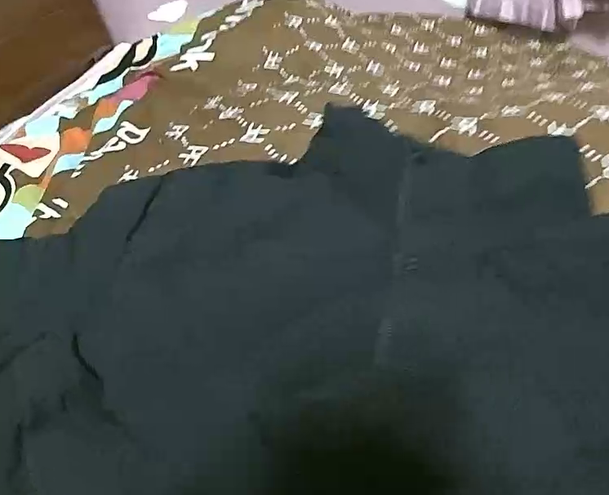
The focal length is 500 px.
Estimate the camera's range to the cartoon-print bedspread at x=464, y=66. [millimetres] It's about 778 mm away.
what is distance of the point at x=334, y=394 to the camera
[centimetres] Maybe 24.9 cm.
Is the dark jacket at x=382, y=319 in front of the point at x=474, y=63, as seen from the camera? Yes
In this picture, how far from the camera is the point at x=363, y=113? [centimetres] Roughly 42.1 cm.
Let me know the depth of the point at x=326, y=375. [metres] Depth: 0.258 m.
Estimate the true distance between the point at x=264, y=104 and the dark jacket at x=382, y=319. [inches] Best guess: 14.7 in.
